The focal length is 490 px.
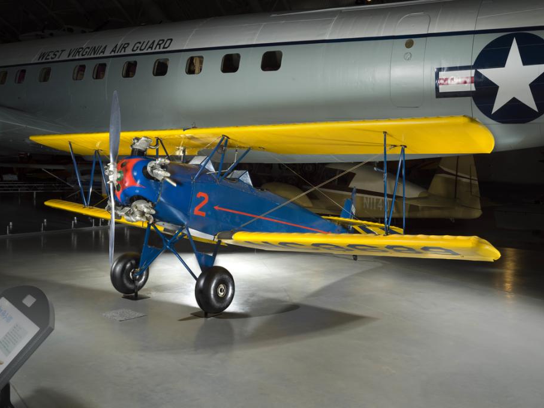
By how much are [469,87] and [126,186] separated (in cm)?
456

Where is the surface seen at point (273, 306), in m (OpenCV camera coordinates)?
(0.01, 1.17, 5.55)

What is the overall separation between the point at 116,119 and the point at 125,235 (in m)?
6.07

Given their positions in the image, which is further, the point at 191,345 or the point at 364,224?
the point at 364,224

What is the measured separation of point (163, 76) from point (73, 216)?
6427 mm

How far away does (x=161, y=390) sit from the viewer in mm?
3322

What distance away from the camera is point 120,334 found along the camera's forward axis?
4464 millimetres

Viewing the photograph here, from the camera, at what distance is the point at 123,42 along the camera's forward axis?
9.51 m

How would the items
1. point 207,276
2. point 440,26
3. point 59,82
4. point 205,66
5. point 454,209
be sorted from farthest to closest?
point 454,209
point 59,82
point 205,66
point 440,26
point 207,276

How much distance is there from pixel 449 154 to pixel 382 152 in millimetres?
906

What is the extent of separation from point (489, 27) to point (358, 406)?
528cm

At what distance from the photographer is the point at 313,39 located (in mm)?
7539

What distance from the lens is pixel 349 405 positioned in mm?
3139

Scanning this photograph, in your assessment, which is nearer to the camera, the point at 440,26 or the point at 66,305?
the point at 66,305

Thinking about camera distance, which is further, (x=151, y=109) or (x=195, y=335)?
(x=151, y=109)

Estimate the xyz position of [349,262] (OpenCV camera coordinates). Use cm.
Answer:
(133, 100, 831)

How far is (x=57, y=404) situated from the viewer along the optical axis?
309 centimetres

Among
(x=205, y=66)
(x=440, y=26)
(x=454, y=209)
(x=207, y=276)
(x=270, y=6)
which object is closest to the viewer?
(x=207, y=276)

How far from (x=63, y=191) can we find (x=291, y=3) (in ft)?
38.4

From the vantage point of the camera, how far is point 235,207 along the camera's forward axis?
5890mm

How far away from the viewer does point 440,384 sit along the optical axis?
11.5ft

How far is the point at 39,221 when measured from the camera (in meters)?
12.1

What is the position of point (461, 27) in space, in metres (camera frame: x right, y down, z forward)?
(2.53, -2.35, 6.48)
